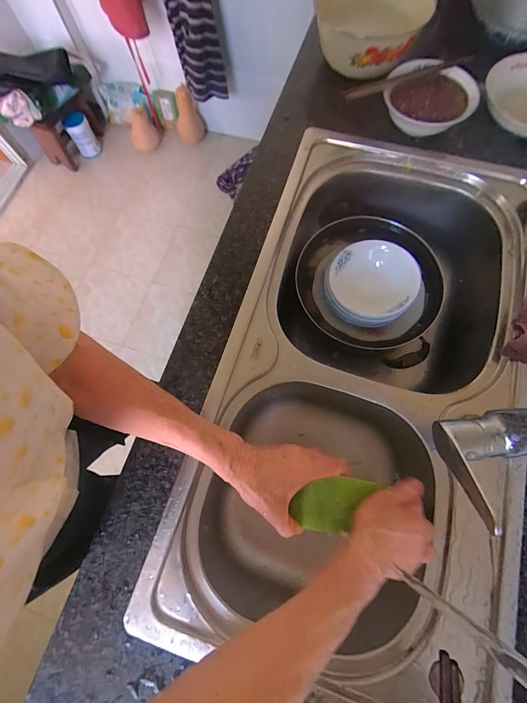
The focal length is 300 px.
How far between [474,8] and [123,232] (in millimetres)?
1311

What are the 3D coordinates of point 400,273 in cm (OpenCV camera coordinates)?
(23.8, -13.6, 53.0)

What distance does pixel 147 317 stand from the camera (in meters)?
1.26

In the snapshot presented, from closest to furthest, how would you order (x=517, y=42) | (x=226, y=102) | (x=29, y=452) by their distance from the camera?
(x=29, y=452) < (x=517, y=42) < (x=226, y=102)

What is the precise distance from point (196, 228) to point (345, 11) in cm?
91.7

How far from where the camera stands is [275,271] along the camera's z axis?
1.540 feet

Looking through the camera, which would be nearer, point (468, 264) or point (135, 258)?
point (468, 264)

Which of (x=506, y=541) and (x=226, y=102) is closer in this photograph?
(x=506, y=541)

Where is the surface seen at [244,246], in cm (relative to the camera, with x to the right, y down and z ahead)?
(-3.1, -16.6, 48.3)

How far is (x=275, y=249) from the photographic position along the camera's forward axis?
47.5cm

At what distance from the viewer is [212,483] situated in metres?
0.47

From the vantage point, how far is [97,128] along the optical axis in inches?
58.02

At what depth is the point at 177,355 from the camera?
17.07 inches

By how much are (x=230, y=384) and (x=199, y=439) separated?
113 mm

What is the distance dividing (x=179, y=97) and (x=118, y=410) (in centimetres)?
147.4

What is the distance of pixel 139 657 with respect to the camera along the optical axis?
0.33 metres

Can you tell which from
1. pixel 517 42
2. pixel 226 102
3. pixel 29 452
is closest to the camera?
pixel 29 452

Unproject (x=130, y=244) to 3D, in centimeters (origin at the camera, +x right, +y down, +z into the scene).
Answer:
(-59.6, -48.2, 136.9)

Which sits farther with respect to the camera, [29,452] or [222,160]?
[222,160]

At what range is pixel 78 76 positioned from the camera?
1139 mm

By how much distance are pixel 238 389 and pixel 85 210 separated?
1.47m

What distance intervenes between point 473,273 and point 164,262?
113.2 centimetres

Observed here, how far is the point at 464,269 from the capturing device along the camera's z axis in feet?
1.88
